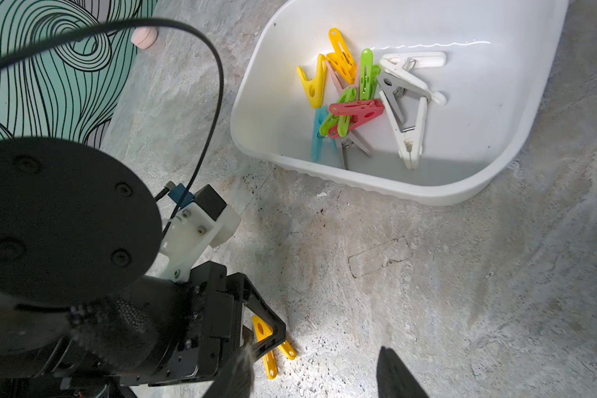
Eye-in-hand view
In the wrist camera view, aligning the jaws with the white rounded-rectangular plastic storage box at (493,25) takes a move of six inches to the right and five inches up.
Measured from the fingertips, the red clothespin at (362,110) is eight inches away.
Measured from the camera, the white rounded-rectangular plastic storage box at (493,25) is eight inches away.
